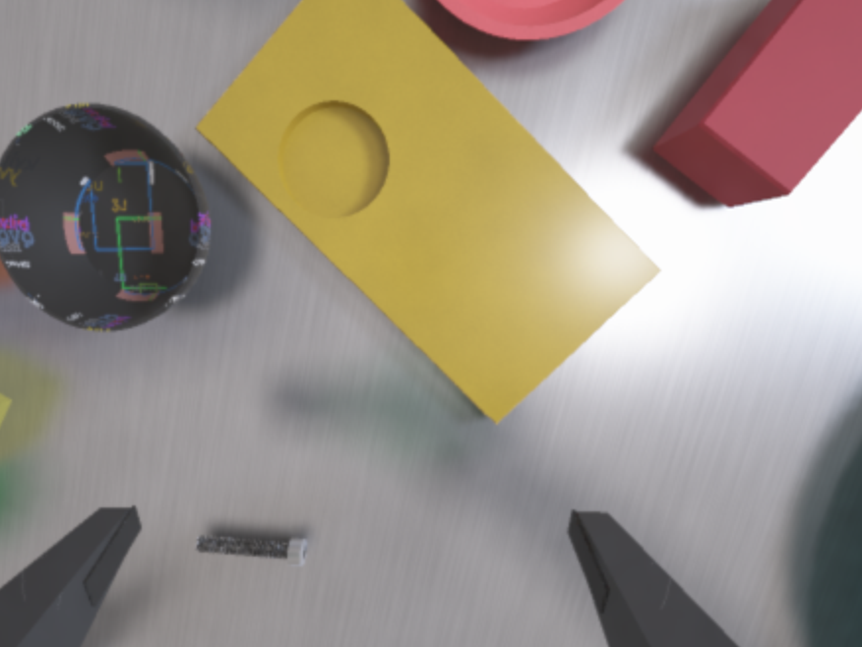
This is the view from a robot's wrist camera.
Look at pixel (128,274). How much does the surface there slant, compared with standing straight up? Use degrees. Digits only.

90

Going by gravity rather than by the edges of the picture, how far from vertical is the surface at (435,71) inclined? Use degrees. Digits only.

90

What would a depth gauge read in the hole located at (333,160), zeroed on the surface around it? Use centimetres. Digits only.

0.6

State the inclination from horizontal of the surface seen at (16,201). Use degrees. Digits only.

75

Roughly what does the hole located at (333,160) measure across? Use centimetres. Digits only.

3.5

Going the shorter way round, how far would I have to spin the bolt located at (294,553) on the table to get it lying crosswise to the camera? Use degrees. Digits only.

4

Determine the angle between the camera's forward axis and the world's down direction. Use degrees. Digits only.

6

